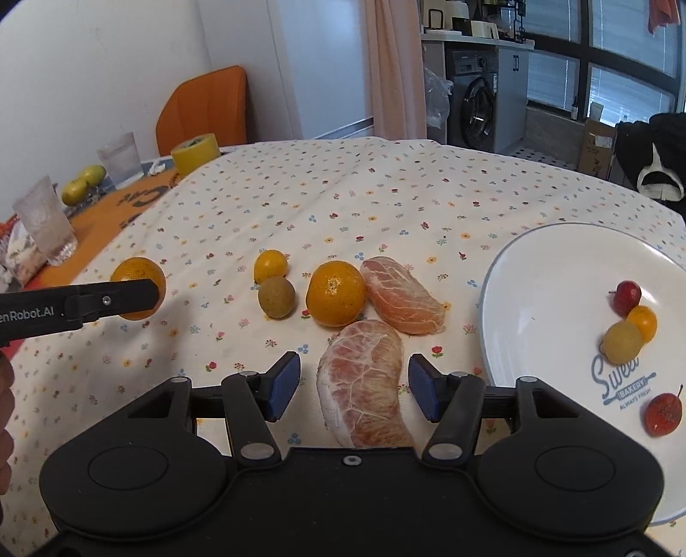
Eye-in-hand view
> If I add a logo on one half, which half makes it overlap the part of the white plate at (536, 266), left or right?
Right.
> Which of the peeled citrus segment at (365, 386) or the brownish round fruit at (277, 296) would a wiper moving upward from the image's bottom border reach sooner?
The peeled citrus segment.
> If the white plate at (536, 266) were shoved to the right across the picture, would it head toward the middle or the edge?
The edge.
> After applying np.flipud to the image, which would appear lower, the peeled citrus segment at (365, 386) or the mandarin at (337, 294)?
The mandarin.
